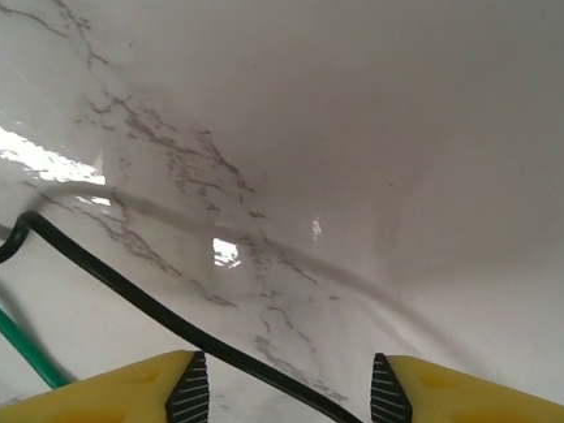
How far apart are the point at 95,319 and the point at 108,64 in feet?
0.177

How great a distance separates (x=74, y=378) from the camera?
0.116m

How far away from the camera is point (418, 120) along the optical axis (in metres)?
0.092

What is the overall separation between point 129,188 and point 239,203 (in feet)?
0.067

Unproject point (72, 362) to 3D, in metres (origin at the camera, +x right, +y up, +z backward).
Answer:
(-0.045, -0.033, -0.114)

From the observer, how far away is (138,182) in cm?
9.4

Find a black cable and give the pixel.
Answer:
(132,286)

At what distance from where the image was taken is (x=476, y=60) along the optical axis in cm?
8.8

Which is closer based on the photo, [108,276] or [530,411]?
[530,411]

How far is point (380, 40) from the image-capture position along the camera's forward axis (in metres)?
0.085

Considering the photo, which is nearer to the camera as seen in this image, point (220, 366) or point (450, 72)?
point (450, 72)

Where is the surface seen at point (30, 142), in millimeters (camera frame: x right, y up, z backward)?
(-44, 12, -89)

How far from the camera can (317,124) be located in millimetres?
91

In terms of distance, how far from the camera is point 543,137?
3.78 inches

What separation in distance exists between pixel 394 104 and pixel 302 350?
0.193 feet

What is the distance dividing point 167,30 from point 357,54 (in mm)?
32

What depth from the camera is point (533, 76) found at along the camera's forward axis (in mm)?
90

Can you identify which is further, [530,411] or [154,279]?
[154,279]
